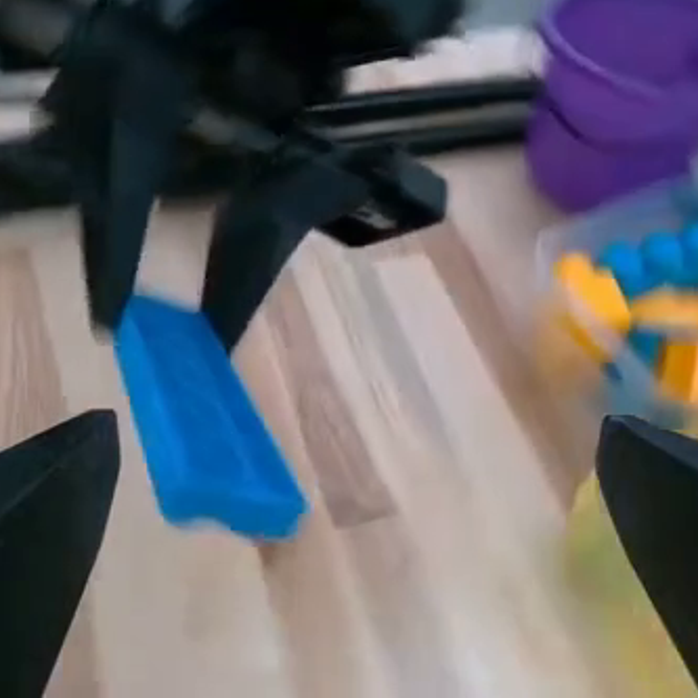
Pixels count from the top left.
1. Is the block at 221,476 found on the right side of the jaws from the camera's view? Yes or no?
No.
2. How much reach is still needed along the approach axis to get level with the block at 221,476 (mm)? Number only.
27
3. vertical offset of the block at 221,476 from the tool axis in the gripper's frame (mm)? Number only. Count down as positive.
+24
